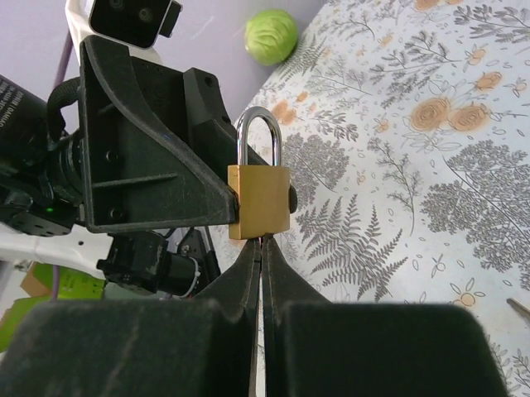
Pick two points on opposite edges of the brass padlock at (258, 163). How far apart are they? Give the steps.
Real size ≈ 5.7 cm
Edge pixels: (258, 107), (258, 236)
Size in the image = 236 - 107 = 129 px
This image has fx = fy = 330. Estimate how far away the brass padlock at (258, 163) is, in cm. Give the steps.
Distance = focal length · real size / size in the image = 330 · 5.7 / 129 = 14.6 cm
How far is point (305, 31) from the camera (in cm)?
61.0
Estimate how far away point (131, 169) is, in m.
0.165
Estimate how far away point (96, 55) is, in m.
0.158
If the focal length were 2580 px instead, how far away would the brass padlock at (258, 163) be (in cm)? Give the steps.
Distance = focal length · real size / size in the image = 2580 · 5.7 / 129 = 114.0 cm
